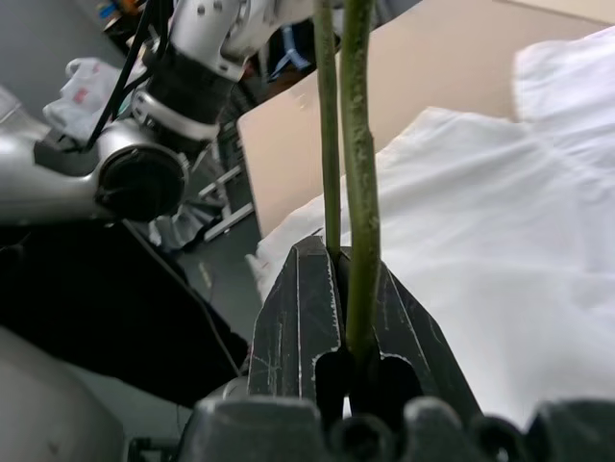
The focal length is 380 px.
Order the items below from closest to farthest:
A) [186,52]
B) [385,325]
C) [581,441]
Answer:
1. [581,441]
2. [385,325]
3. [186,52]

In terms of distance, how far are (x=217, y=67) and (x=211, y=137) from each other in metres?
0.053

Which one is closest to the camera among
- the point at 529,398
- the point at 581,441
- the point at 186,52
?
the point at 581,441

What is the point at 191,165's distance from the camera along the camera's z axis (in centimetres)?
30.4

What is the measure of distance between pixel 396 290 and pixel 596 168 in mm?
246

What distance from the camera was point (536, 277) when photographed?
0.220 meters

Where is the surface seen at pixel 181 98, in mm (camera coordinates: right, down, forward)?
(-86, -93, 266)

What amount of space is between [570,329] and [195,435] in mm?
214

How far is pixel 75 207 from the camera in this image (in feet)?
0.911

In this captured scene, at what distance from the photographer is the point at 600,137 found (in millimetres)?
253

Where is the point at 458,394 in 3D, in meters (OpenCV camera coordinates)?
(0.023, 0.024, 0.056)

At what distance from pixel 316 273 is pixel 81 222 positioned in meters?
0.283

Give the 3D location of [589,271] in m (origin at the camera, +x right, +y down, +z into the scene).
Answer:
(0.157, 0.023, 0.206)

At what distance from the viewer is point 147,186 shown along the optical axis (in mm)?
274

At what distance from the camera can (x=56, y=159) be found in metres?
0.274

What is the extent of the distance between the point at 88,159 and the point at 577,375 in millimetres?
332

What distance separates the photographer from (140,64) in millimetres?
264

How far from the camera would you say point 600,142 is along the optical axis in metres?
0.251

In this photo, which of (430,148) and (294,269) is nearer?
(294,269)

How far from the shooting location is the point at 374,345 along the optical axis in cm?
6.1

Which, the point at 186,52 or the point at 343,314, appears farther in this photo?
the point at 186,52
